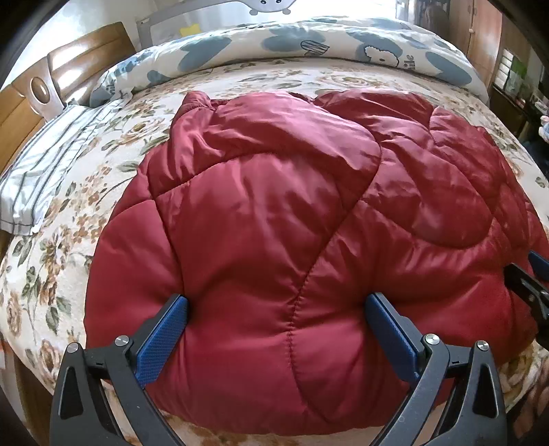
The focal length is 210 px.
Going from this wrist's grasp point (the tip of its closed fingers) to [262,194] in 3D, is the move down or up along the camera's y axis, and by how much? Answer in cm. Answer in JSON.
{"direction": "up", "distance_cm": 5.4}

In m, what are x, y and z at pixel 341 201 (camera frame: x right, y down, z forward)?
(0.037, -0.016, 0.116)

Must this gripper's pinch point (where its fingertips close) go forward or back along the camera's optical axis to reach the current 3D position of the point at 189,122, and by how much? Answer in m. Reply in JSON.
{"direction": "forward", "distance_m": 0.053}

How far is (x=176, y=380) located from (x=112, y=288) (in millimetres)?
71

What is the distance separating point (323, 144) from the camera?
0.13m

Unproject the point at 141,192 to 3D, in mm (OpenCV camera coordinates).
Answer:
(-103, -28, 137)

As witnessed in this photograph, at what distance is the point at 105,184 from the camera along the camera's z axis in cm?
33.0

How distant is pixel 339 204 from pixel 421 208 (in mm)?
54

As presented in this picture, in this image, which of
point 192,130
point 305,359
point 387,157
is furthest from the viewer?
point 192,130

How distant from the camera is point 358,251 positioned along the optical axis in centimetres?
10.6

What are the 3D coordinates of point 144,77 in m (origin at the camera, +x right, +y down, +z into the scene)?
(-0.595, -0.684, 0.629)

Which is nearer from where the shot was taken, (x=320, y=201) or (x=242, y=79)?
(x=320, y=201)

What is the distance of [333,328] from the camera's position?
0.313 ft

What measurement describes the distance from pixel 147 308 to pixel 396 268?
5.64 inches

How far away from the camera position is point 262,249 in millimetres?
105

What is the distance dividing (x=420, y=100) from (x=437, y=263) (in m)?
0.21

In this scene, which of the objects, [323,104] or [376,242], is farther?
[323,104]

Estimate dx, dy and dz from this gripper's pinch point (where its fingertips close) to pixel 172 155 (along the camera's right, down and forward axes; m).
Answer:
(-0.086, -0.096, 0.024)

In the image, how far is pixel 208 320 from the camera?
101 mm

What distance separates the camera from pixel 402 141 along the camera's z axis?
133mm

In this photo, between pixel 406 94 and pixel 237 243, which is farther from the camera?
pixel 406 94

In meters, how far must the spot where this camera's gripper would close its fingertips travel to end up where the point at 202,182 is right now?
0.08

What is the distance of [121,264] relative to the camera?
110mm

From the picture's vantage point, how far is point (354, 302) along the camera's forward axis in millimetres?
103

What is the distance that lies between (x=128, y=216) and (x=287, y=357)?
135 mm

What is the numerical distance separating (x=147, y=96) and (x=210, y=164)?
80.4cm

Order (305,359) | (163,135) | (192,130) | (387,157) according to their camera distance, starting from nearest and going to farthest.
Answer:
(305,359) < (387,157) < (192,130) < (163,135)
